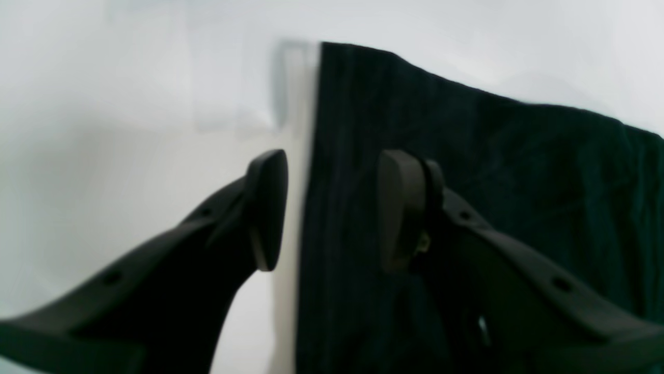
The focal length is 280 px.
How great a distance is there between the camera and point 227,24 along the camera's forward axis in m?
0.142

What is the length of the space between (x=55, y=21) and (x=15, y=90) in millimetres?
37

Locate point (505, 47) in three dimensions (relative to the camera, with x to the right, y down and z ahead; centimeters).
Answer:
(10.4, -8.8, 17.4)

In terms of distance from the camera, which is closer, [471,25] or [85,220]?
[85,220]

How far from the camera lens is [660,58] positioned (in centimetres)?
19.8

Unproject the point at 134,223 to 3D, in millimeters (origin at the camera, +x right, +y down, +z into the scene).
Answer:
(-89, 15, 122)

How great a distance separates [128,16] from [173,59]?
0.098ft

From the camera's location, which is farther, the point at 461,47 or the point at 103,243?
the point at 461,47

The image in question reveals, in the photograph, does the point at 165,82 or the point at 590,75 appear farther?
the point at 590,75

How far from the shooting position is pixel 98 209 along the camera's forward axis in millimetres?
120

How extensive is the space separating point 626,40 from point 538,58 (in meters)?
0.082

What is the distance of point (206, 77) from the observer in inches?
5.41

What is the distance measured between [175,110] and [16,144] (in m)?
0.065

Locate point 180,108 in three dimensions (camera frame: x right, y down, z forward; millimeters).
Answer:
(-75, -38, 133)

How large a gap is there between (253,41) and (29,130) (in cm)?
10.6

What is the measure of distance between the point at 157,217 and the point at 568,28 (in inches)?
10.64

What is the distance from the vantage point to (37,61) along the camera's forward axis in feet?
0.404

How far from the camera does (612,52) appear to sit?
190 mm

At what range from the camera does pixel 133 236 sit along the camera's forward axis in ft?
0.400

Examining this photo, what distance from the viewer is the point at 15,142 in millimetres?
117

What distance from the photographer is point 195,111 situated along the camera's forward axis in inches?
5.29
